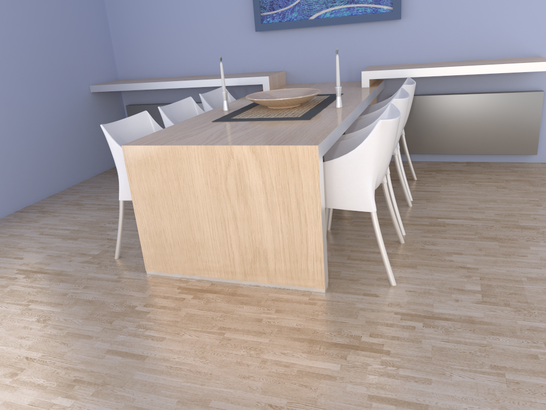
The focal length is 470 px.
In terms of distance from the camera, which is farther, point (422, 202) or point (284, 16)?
point (284, 16)

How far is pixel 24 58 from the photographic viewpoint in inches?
150

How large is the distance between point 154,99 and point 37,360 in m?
3.40

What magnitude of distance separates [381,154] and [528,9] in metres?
2.34

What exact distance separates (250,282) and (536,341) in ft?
4.15

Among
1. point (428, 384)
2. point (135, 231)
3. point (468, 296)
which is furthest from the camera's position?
point (135, 231)

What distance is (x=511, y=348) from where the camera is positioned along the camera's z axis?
1779mm

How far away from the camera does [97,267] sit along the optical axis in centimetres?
271

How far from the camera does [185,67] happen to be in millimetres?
4631

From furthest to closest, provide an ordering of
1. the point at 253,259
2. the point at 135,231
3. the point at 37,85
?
the point at 37,85 > the point at 135,231 > the point at 253,259

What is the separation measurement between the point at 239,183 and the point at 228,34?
264cm

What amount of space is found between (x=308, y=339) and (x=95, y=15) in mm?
3989

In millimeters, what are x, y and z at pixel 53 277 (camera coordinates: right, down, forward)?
(-1227, 404, 2644)

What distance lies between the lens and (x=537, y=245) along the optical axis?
2.54 meters

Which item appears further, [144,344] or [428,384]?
[144,344]

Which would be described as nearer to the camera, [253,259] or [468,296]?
[468,296]

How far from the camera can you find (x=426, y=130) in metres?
4.02

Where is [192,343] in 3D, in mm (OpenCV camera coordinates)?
(-336, 576, 1968)

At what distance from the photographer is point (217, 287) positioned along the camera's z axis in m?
2.39

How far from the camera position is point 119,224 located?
272 centimetres

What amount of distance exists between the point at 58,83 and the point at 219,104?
149 cm

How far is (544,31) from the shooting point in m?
3.56

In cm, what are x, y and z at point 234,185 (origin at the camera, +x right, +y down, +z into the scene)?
(-18, -9, 221)
